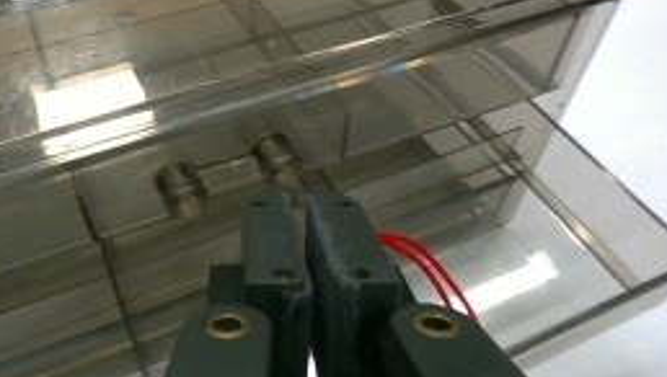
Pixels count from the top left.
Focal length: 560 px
Looking through the camera, the spot at (x=122, y=166) is about 0.123 metres away.
A straight line from the spot at (x=363, y=76) to the spot at (x=564, y=91) would be 0.083 metres long.
Of the two, the spot at (x=655, y=334) and the spot at (x=125, y=220), the one nearest the camera is the spot at (x=125, y=220).
From the lens, the spot at (x=363, y=76) is about 0.142 metres away.
